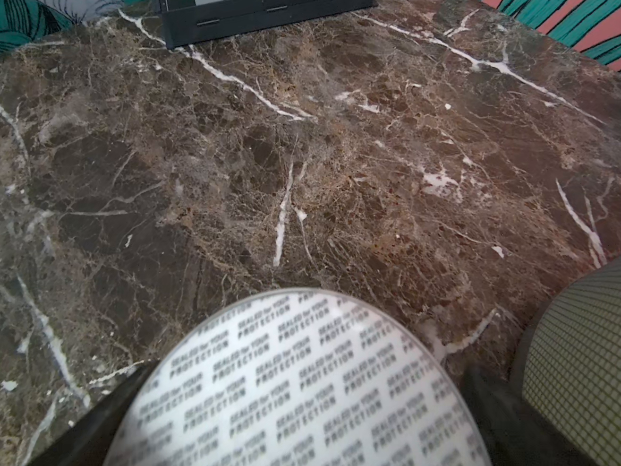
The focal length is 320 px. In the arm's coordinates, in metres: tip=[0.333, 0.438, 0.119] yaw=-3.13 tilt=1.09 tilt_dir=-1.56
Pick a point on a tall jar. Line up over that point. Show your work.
Tall jar: pixel (292, 389)
Where the gripper would land: (311, 379)
Gap right in the picture ≈ -0.005 m
Gap up in the picture ≈ -0.005 m
Picture right, in the arm's axes = (cos(yaw), sin(yaw)) = (cos(-3.13), sin(-3.13)) = (-1.000, -0.012)
Picture up, in the arm's axes = (-sin(yaw), cos(yaw)) = (0.012, -1.000)
Move = gap right · picture right + gap up · picture up = -0.005 · (-1.000, -0.012) + (-0.005) · (0.012, -1.000) = (0.005, 0.005) m
Goal = tip + move = (0.333, 0.438) + (0.005, 0.005) = (0.338, 0.443) m
Distance to move = √(0.005² + 0.005²) = 0.007 m
Lined up before moving (within 0.02 m)? 0.007 < 0.02, so yes
